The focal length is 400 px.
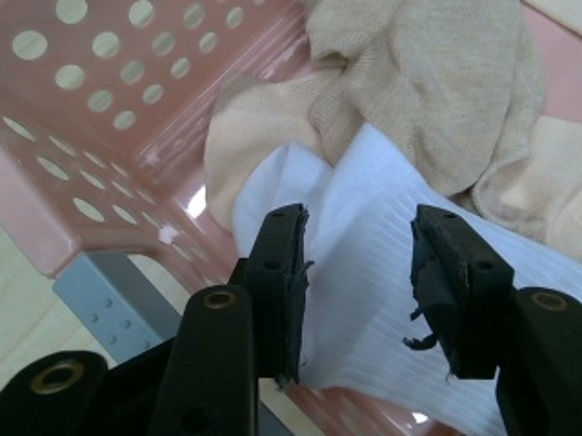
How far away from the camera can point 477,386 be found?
128mm

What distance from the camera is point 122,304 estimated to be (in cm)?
8.5

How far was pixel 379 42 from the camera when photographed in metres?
0.150

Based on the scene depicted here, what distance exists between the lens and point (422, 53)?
14.1 cm

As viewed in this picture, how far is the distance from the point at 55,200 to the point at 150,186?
0.076m

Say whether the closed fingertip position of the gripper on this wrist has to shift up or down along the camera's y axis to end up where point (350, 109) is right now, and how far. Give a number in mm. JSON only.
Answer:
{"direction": "up", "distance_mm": 49}

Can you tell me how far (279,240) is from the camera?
8.5 cm

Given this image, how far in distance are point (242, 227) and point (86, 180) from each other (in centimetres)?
5.7

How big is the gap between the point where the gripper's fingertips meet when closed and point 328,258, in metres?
0.015

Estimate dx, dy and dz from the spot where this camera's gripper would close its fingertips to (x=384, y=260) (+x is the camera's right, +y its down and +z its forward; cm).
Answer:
(1.0, 0.6, 1.0)

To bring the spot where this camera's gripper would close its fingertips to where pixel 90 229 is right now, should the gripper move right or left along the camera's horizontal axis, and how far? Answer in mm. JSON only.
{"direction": "left", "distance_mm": 67}

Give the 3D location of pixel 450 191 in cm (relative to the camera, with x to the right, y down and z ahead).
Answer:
(5.4, -0.9, 13.0)

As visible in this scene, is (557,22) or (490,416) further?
(557,22)

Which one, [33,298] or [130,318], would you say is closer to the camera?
[130,318]

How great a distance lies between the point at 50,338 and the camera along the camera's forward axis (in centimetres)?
17.4

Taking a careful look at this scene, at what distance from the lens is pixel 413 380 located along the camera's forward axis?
12.5 cm

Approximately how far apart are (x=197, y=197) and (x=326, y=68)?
3.06 inches

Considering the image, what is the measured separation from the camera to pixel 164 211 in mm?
159

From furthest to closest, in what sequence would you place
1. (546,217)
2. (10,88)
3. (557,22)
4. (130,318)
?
(557,22)
(546,217)
(10,88)
(130,318)

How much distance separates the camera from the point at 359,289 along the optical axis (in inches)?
4.82

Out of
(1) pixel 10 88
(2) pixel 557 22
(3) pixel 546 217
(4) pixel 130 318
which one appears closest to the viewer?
(4) pixel 130 318

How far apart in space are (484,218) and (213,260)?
10.4cm

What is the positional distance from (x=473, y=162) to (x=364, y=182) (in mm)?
40

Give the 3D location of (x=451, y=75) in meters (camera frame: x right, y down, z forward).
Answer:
(0.059, -0.052, 0.140)

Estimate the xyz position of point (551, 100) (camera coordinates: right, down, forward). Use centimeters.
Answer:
(11.4, -5.1, 16.2)

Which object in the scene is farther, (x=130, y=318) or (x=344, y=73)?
(x=344, y=73)

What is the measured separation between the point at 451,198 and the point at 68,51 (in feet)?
0.431
